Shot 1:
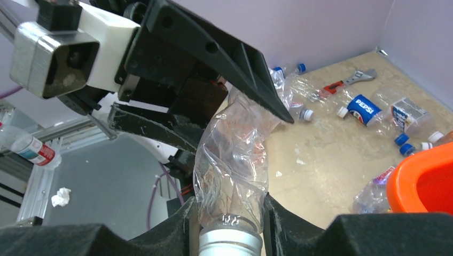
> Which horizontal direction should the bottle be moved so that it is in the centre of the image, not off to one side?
left
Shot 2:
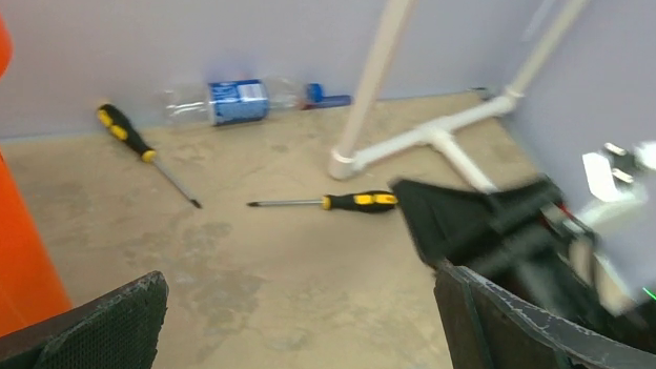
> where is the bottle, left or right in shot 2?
left
